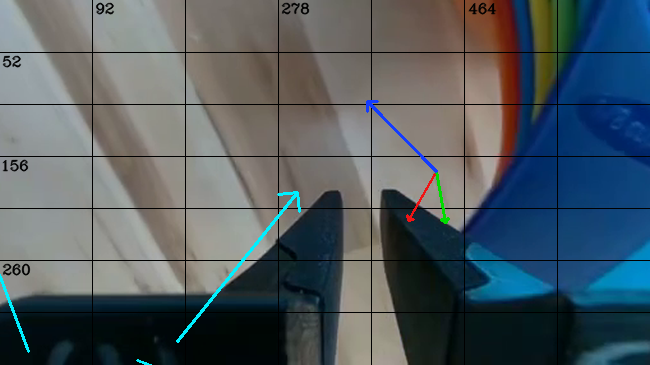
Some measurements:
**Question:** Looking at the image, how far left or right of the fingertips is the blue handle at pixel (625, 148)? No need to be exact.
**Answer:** Right 0.05 m.

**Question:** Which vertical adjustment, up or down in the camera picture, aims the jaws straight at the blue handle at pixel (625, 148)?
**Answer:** Up.

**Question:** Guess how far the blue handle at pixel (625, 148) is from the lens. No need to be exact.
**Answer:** Around 0.08 m.

